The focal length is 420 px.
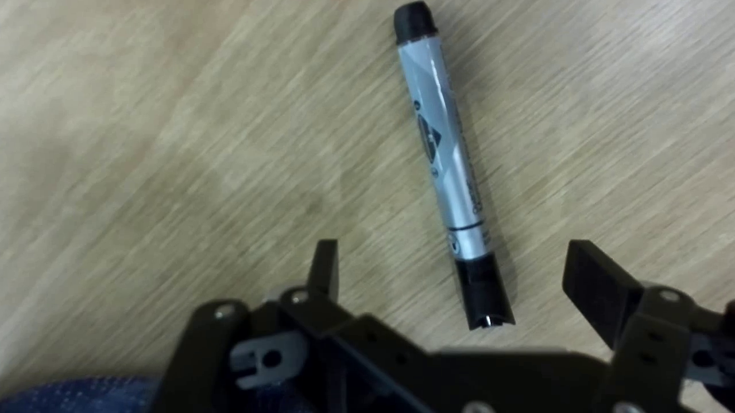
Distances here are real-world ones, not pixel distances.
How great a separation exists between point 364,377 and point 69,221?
15.9 centimetres

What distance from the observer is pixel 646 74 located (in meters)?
0.168

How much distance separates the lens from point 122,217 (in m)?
0.178

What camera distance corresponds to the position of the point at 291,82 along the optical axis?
6.53 inches

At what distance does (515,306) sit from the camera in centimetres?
19.2

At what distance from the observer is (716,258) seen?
0.613 ft

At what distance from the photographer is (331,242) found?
0.494 ft

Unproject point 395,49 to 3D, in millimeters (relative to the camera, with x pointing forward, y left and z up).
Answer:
(164, -9, 62)

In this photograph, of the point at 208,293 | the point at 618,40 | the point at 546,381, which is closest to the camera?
the point at 546,381

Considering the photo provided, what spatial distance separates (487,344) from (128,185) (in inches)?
6.80

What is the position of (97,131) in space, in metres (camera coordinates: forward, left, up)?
(0.168, 0.109, 0.031)

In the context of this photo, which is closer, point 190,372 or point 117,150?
point 190,372

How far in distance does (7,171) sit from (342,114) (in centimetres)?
13.8

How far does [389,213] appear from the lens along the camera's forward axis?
0.181 metres

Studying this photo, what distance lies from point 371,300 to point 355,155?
0.066m

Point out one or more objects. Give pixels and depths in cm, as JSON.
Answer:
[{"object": "blue cloth", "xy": [80, 395], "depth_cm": 17.3}]

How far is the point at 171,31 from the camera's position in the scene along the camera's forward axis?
0.160 metres

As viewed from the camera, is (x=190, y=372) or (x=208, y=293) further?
(x=208, y=293)
